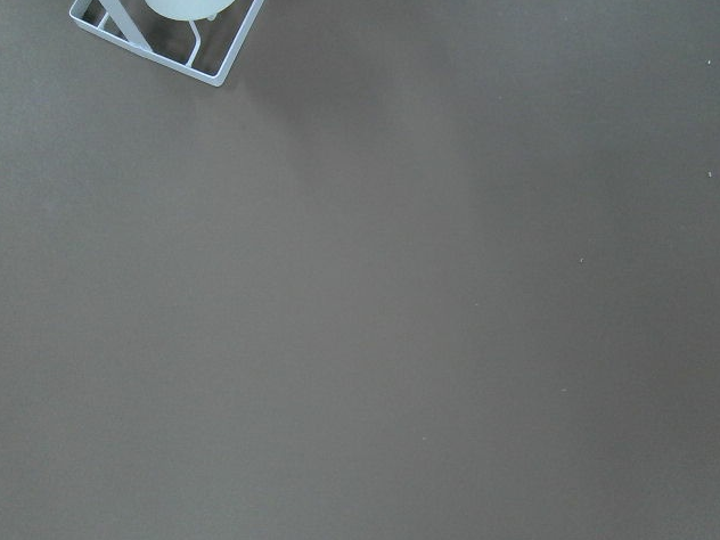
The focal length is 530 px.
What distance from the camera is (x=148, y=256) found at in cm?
41.1

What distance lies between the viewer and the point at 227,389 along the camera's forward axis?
39.9 centimetres

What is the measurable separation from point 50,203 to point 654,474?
50.7cm

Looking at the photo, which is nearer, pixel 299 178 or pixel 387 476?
pixel 387 476

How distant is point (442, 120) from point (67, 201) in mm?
304

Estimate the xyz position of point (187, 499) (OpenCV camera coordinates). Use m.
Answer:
(-0.127, 0.169, 0.388)

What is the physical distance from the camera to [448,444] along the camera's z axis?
39.6cm

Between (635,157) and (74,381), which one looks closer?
(74,381)

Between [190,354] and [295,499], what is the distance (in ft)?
0.435

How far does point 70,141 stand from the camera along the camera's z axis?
42.2 centimetres

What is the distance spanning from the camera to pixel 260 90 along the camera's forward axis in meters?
0.430

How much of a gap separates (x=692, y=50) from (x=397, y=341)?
34.5cm

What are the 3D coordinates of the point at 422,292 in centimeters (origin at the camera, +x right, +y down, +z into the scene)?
(4.8, 1.7, 41.1)

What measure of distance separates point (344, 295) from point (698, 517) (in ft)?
1.025

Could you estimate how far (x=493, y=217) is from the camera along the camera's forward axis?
1.375 feet

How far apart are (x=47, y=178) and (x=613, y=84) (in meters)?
0.462

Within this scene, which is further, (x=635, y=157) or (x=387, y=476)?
(x=635, y=157)

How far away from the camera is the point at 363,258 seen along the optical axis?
41.3cm

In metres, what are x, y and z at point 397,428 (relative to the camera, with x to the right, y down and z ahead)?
(0.028, 0.119, 0.397)

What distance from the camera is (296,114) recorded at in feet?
1.403

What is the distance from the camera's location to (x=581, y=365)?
0.405 meters
